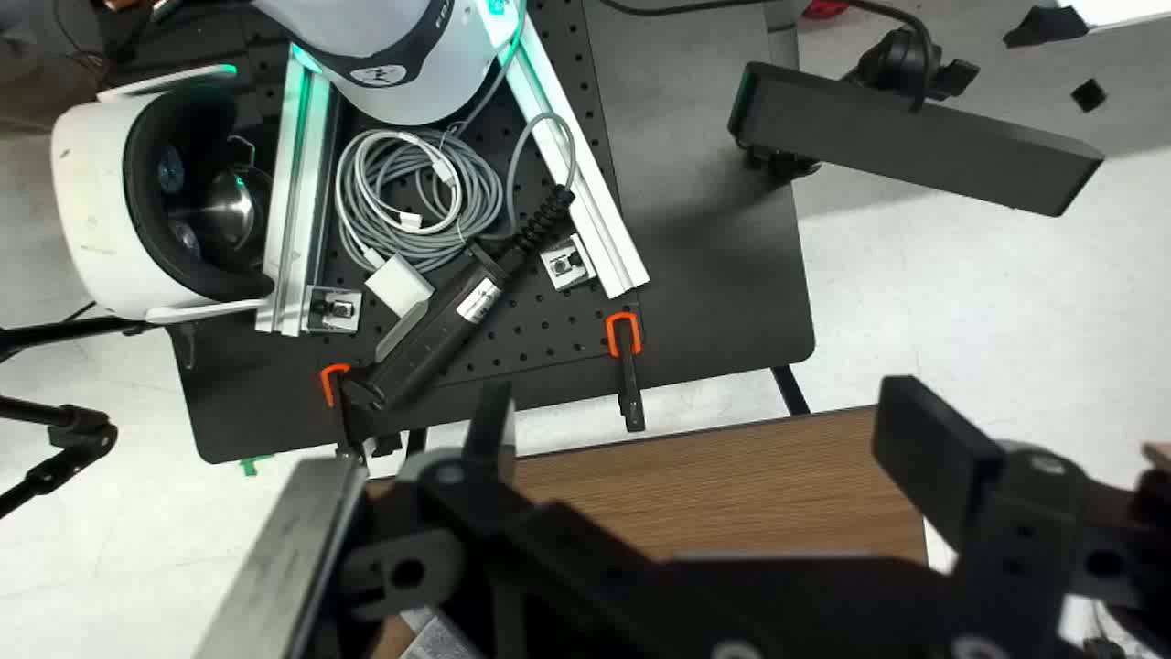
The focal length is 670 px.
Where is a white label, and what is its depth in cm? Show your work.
Position in the image: (478, 303)
Edge pixels: (465, 318), (493, 284)
Size in the image = sqrt((493 - 465)**2 + (318 - 284)**2) = 44 px
Real size ~ 3.9 cm
Depth = focal length * real size / size in the image = 670 * 3.9 / 44 = 59.4 cm
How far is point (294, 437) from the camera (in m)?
0.66
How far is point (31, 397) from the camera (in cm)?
144.1
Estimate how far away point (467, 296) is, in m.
0.59
